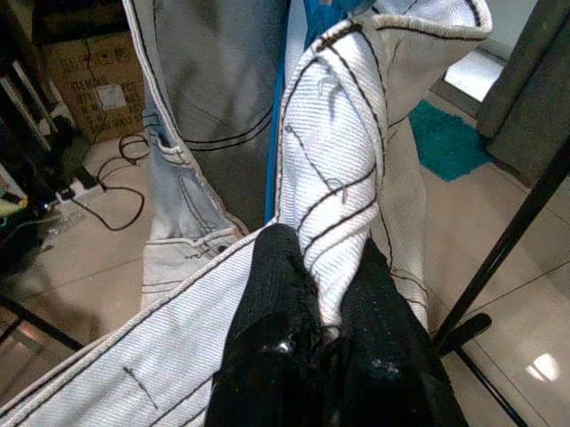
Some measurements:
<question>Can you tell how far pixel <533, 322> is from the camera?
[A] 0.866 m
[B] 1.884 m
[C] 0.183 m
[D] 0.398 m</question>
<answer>A</answer>
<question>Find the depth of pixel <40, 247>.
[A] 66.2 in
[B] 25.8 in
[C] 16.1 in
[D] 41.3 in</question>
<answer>D</answer>
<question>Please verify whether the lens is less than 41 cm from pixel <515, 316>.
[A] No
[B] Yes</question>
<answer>A</answer>
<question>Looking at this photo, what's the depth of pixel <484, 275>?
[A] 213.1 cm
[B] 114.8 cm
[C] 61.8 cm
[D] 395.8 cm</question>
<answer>C</answer>
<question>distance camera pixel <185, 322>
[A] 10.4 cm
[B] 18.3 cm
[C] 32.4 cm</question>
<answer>A</answer>
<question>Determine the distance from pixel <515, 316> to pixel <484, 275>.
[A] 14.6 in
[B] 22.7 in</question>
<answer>A</answer>
